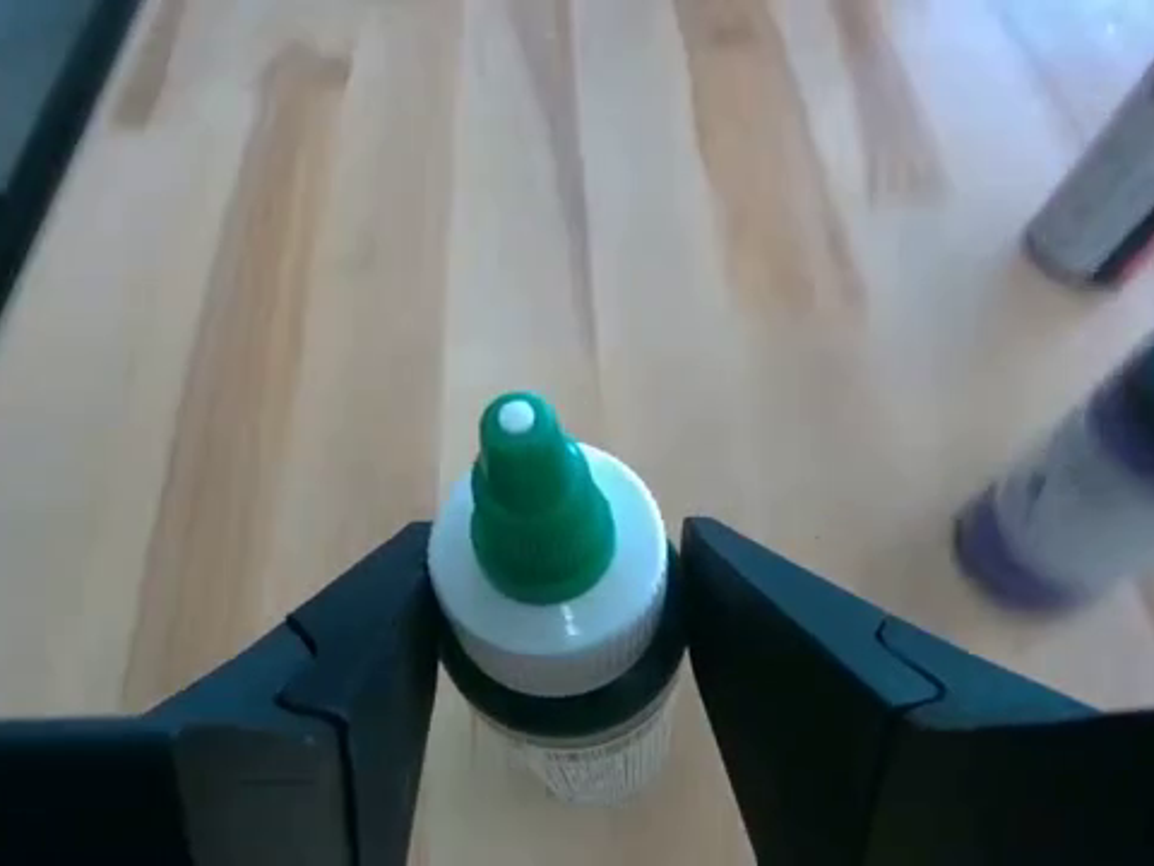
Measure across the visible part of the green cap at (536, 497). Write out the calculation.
Physical span ≈ 1.4 cm
Opposite edges: (474, 497), (604, 497)
Apparent span = 604 - 474 = 130 px
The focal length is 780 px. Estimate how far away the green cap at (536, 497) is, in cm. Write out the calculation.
Distance = focal length · physical span / apparent span = 780 · 1.4 / 130 = 8.4 cm
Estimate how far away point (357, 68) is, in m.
0.314
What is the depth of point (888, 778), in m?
0.062
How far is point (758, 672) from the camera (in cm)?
8.3
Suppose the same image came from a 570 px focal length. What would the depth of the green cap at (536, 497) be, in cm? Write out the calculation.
Distance = focal length · physical span / apparent span = 570 · 1.4 / 130 = 6.1 cm
